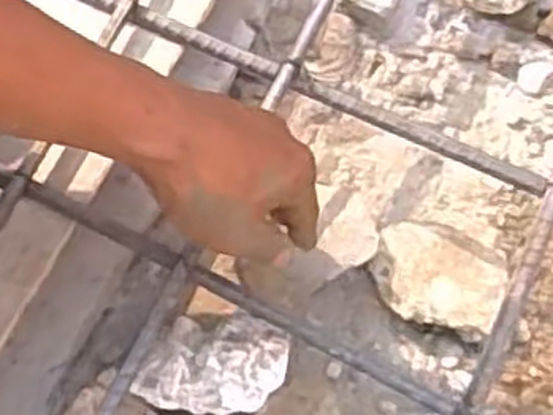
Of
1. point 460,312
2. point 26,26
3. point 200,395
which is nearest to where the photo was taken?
point 26,26

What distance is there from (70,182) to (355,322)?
212 mm

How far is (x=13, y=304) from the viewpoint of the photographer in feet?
1.868

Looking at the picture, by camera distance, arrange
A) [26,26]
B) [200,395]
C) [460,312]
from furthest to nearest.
[460,312]
[200,395]
[26,26]

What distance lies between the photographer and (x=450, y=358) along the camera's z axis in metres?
0.668

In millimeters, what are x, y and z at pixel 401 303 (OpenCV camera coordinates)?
(79, 60, 647)

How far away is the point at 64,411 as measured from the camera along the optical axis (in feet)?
1.953

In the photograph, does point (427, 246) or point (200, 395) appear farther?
point (427, 246)

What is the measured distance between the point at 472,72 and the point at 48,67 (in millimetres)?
436

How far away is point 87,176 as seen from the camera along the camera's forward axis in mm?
588

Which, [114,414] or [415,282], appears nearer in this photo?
[114,414]

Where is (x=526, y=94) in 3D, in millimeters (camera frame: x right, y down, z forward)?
(184, -84, 742)

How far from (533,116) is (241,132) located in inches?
13.62

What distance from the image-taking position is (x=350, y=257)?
632mm

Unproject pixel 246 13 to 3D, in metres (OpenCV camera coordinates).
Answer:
(-0.021, -0.139, 0.705)

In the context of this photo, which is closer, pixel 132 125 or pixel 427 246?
pixel 132 125

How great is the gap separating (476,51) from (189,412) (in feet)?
1.132

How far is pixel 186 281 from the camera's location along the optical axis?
0.580 metres

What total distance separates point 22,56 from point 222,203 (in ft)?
0.394

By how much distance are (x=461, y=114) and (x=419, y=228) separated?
11.3 cm

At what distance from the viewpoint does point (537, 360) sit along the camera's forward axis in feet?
2.214

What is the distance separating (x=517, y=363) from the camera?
67.2 centimetres

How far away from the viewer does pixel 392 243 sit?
66.1 cm
